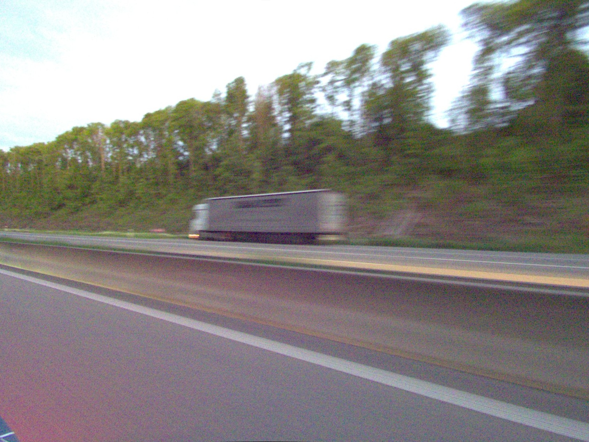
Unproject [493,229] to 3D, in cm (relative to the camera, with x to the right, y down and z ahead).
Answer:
(1795, 73, 3477)

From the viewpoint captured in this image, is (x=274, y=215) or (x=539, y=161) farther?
(x=539, y=161)

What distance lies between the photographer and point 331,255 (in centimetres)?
1971

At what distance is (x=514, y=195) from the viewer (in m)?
38.3

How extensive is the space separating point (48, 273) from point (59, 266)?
55cm

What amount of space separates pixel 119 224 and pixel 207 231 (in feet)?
163

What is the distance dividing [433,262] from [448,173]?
1517 inches

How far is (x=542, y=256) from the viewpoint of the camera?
19139 millimetres

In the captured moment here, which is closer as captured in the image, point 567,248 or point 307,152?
point 567,248

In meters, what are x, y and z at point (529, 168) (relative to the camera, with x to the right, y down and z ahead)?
(24.21, -5.34, 39.90)

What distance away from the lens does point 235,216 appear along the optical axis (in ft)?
108

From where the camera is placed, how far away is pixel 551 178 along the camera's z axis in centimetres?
4014

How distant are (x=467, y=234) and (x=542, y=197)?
32.5ft

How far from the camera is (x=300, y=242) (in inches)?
1126

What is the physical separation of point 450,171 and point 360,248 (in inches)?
1164

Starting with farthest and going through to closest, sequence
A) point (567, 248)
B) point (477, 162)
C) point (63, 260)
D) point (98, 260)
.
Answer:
point (477, 162), point (567, 248), point (63, 260), point (98, 260)

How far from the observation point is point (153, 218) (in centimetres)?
7227

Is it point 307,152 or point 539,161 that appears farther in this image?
point 307,152

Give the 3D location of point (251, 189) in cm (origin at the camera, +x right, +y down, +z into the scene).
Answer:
(-732, -522, 6144)

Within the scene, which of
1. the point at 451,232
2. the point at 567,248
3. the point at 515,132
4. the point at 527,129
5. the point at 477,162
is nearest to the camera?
the point at 567,248

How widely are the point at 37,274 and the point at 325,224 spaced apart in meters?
19.3

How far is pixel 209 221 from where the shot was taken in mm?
34872

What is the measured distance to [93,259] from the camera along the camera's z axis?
895 centimetres
